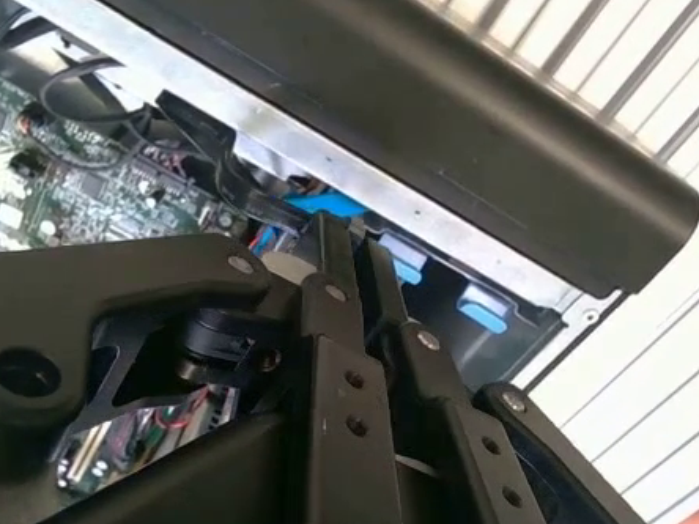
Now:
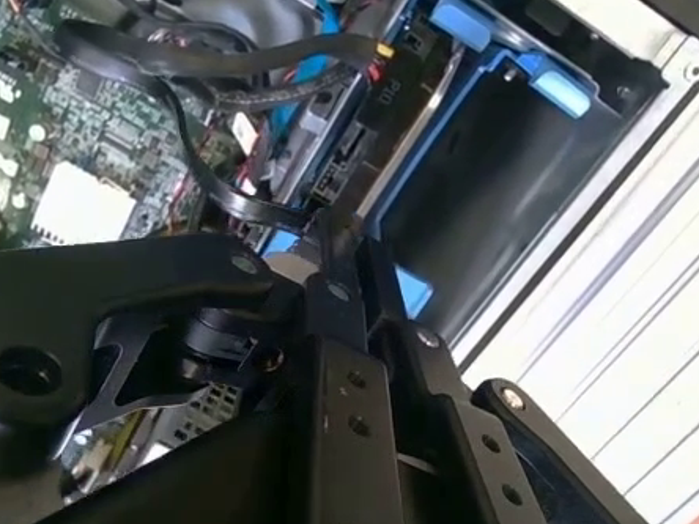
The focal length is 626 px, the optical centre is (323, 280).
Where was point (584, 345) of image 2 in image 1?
[549, 401]
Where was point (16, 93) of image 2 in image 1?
[28, 191]
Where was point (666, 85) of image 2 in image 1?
[566, 325]
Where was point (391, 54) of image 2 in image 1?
hidden
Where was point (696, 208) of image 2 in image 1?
[652, 292]
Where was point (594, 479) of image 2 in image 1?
on the gripper
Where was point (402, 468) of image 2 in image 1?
on the gripper
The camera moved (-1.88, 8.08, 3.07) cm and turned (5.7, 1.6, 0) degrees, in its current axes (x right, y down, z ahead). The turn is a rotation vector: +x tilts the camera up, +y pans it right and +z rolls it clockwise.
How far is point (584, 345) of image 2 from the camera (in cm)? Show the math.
In image 1: (549, 401)
Lens distortion: small
Corrected for the turn = (549, 401) rotated by (-5.7, -1.6, 0) degrees = (535, 466)
Shift in y = 466 - 345 = 121 px
Pixels from centre = 466 - 280 = 186 px
Depth = (focal length * move down - pixels from centre * move ahead) / shift = (626 * 8.08 - 186 * 3.07) / 121 = (5058.08 - 571.02) / 121 = 4487.06 / 121 = 37.1 cm
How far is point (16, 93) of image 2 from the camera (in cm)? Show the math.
In image 1: (28, 191)
Lens distortion: small
Corrected for the turn = (28, 191) rotated by (-5.7, -1.6, 0) degrees = (9, 253)
Shift in y = 253 - 93 = 160 px
Pixels from centre = 253 - 280 = -27 px
Depth = (focal length * move down - pixels from centre * move ahead) / shift = (626 * 8.08 - (-27) * 3.07) / 160 = (5058.08 - (-82.89)) / 160 = 5140.97 / 160 = 32.1 cm
